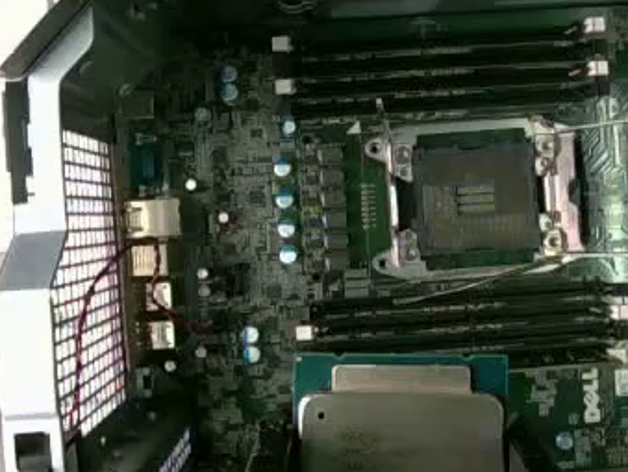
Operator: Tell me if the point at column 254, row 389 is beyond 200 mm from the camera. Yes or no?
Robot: yes
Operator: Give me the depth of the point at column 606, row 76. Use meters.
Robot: Roughly 0.331 m.
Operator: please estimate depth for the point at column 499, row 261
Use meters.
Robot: Somewhere near 0.347 m.
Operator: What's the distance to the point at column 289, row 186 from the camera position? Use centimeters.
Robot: 35.0 cm from the camera.
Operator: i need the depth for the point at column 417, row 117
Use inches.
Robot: Estimated at 13.7 in.
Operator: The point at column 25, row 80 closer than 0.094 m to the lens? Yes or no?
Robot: no
